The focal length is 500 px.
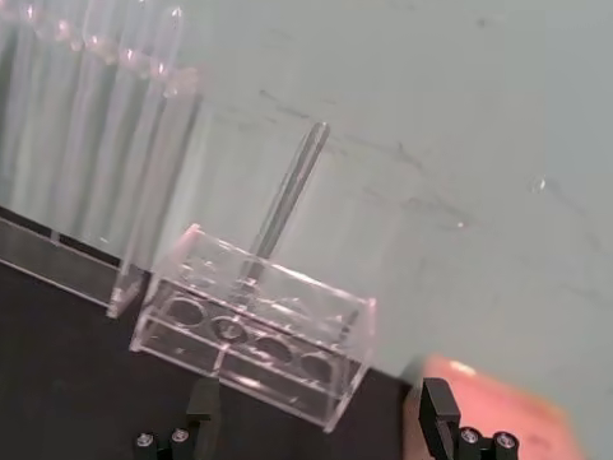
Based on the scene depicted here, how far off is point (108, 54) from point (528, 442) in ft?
1.243

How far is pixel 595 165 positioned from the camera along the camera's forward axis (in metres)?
0.347

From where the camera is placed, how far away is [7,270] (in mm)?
361

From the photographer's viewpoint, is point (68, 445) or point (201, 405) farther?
point (68, 445)

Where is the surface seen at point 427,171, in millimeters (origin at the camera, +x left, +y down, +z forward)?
(-88, -43, 366)

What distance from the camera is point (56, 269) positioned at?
380 mm

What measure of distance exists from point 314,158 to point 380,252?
9.1 centimetres

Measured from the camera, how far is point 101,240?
0.426m

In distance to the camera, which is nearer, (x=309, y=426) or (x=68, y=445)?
(x=68, y=445)

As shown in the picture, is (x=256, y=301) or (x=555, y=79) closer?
(x=555, y=79)

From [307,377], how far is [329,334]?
0.169 feet

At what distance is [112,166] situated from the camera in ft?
1.306

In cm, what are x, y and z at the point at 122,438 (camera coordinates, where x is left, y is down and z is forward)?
(10.7, 12.2, 28.8)

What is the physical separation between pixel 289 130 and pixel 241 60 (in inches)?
2.35

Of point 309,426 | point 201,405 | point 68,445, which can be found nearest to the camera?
point 201,405

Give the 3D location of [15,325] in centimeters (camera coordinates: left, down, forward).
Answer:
(19.1, 6.3, 32.3)

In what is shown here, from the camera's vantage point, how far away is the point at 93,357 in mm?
328

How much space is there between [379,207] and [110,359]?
21.9 centimetres

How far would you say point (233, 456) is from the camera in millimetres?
307

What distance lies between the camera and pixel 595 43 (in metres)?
0.319

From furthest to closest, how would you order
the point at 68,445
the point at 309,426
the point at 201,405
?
the point at 309,426 → the point at 68,445 → the point at 201,405

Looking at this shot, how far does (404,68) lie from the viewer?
0.341 meters

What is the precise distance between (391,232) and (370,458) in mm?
164
